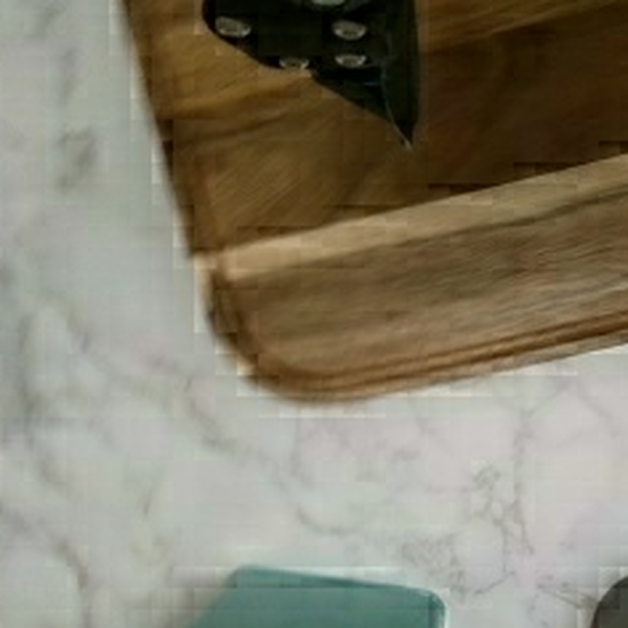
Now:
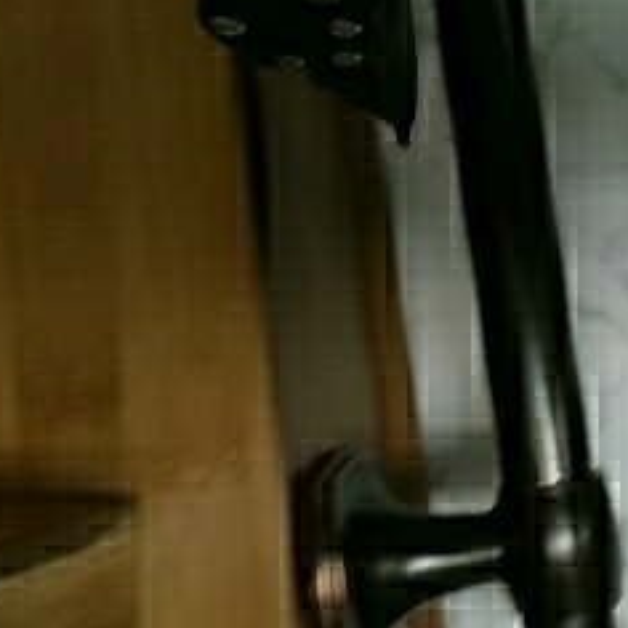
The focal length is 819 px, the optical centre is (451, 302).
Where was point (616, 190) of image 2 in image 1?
[23, 200]
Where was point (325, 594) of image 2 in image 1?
out of view
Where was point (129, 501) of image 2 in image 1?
out of view
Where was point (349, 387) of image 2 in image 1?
out of view
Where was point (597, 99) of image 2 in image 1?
[10, 144]
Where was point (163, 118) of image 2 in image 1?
out of view
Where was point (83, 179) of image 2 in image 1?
out of view
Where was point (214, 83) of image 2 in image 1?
out of view
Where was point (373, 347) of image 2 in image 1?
out of view
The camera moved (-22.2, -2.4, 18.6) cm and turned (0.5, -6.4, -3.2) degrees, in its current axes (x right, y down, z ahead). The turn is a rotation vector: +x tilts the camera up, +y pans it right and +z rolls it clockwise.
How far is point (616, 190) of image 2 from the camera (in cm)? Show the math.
In image 1: (23, 200)
Lens distortion: small
Corrected for the turn = (23, 200) rotated by (-0.5, 6.4, 3.2) degrees = (140, 192)
Disparity in x = 140 - 616 = -476 px
Pixels from centre = 140 - 451 = -311 px
Depth = (focal length * move right - pixels from centre * move ahead) / disparity = (819 * (-22.2) - (-311) * 18.6) / (-476) = (-18181.8 - (-5784.6)) / (-476) = -12397.2 / (-476) = 26.0 cm
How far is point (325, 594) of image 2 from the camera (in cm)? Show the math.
In image 1: out of view, so can't triangulate
Depth by eye ≈ 16.5 cm
